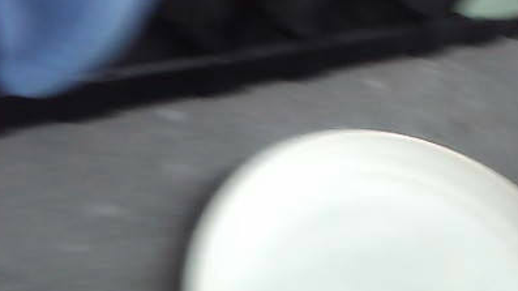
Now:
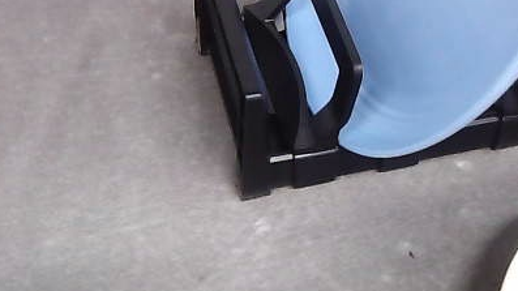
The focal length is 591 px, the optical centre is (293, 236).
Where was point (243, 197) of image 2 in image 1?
out of view
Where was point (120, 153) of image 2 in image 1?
out of view
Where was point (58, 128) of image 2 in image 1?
out of view
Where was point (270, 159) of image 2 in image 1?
out of view
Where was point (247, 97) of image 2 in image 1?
out of view
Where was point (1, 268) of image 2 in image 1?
out of view
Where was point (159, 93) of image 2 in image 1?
out of view
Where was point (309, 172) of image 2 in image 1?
out of view
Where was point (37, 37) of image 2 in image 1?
out of view
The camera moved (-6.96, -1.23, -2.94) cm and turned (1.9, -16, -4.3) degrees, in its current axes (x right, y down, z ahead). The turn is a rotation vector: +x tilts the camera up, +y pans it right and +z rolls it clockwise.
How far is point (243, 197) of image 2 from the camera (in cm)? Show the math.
Same point in image 1: out of view, so can't triangulate
Depth ≈ 32.1 cm
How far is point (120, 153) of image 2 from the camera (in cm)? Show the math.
Same point in image 1: out of view, so can't triangulate
Depth ≈ 32.9 cm
